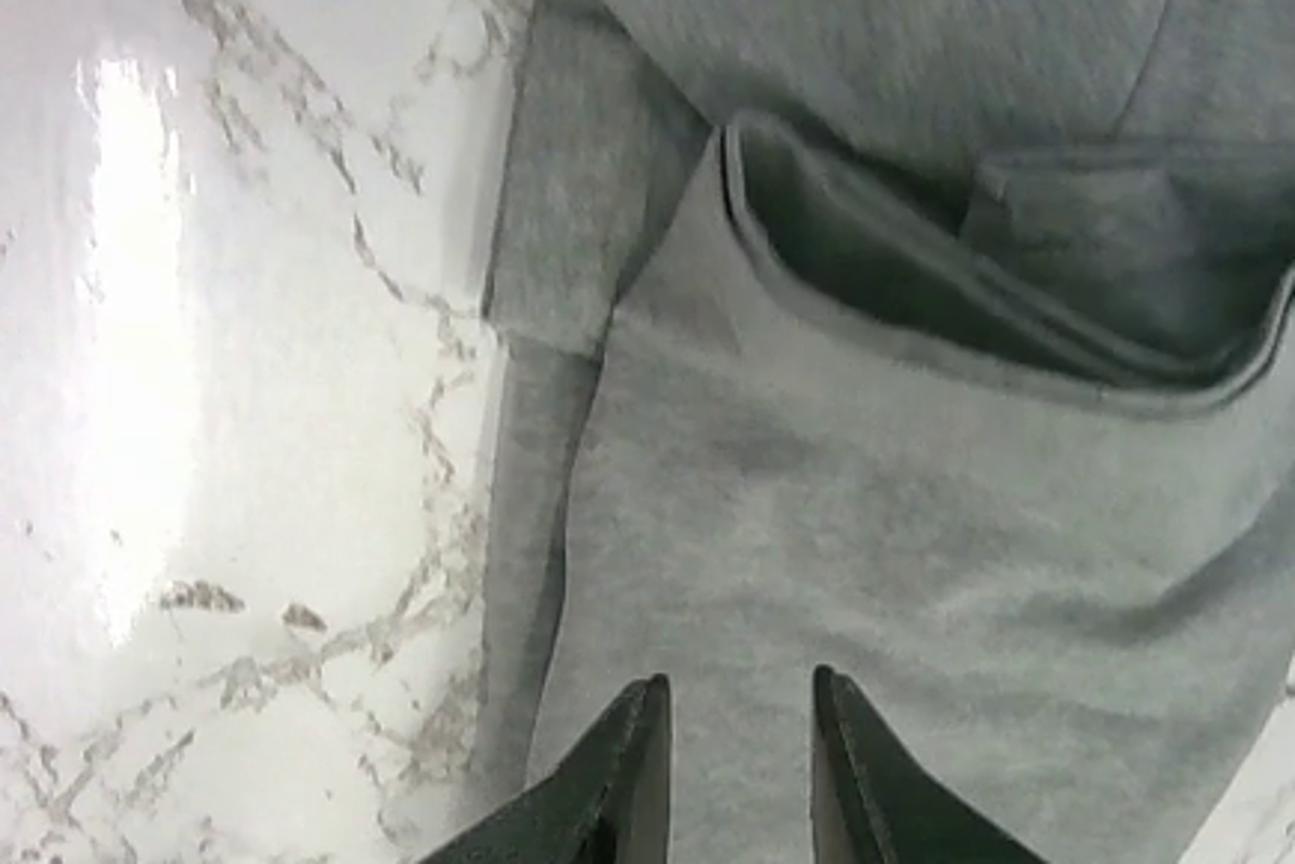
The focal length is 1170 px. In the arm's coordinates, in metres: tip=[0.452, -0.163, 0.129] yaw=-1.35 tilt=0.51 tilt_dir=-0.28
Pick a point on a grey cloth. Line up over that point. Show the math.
Grey cloth: pixel (986, 332)
Spot straight below the gripper: (613, 452)
Offset right in the image ≈ 0.065 m
Offset up in the image ≈ 0.026 m
Image right, in the arm's axes = (cos(yaw), sin(yaw)) = (cos(-1.35), sin(-1.35)) = (0.219, -0.976)
Image up, in the arm's axes = (-sin(yaw), cos(yaw)) = (0.976, 0.219)
Move = offset right × image right + offset up × image up = 0.065 × (0.219, -0.976) + 0.026 × (0.976, 0.219) = (0.040, -0.058) m
New position = tip + move = (0.452, -0.163) + (0.040, -0.058) = (0.492, -0.221) m
Distance to move = √(0.040² + (-0.058)²) = 0.070 m
Lined up already (within 0.02 m)? 0.070 ≥ 0.02, so no
